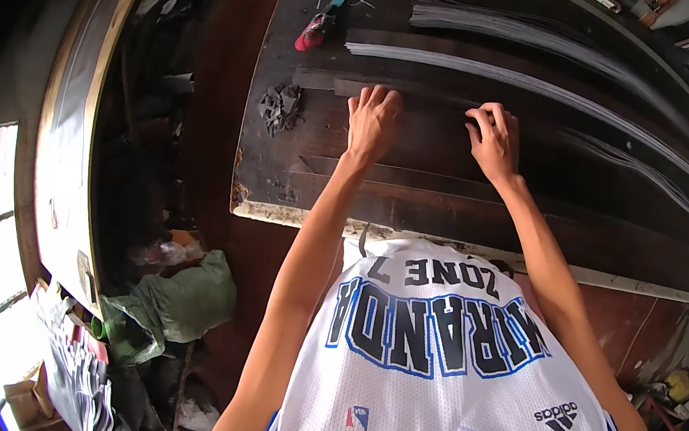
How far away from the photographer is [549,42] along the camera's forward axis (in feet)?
1.176

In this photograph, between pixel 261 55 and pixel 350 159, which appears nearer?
pixel 350 159

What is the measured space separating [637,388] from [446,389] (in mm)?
3407

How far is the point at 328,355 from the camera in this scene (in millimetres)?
244

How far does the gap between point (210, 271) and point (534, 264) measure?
1.466m

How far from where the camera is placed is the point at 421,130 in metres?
0.459

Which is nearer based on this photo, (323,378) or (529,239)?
(323,378)

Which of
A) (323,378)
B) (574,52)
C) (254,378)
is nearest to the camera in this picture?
(323,378)

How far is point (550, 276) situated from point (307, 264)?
0.345 m

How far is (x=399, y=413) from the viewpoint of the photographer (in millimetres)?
167

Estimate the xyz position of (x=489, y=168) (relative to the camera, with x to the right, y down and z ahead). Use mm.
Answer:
(228, -80, 401)

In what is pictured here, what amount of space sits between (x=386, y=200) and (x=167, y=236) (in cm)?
135.4

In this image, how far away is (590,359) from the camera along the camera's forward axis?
195 mm

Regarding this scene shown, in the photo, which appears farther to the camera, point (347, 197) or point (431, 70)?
point (431, 70)

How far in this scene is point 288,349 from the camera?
0.266 metres

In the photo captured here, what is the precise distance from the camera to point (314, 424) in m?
0.163

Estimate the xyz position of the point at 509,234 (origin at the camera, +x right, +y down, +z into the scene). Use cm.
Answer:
(31.7, 3.2, 47.6)

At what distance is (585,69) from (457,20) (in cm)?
28.3

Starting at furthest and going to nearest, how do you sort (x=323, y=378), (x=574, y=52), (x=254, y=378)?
(x=574, y=52), (x=254, y=378), (x=323, y=378)

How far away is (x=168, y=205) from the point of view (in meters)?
1.354

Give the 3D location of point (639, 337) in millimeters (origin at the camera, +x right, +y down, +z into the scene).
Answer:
(2216, 903, 1072)

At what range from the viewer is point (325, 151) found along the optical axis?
1.682ft

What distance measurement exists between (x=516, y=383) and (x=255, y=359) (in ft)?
0.851
